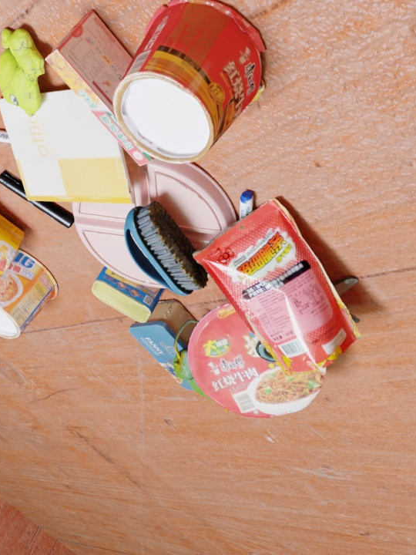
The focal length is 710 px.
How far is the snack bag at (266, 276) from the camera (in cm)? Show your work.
Opposite edges: (232, 224), (335, 360)
Physical span ≈ 21.1 cm
Span in pixels = √((335 − 232)² + (360 − 224)²) = 171 px
Depth = focal length × physical span / span in pixels = 710 × 21.1 / 171 = 87.6 cm
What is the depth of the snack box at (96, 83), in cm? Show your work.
Opposite edges: (53, 49), (151, 159)
Physical span ≈ 16.1 cm
Span in pixels = √((151 − 53)² + (159 − 49)²) = 147 px
Depth = focal length × physical span / span in pixels = 710 × 16.1 / 147 = 77.8 cm
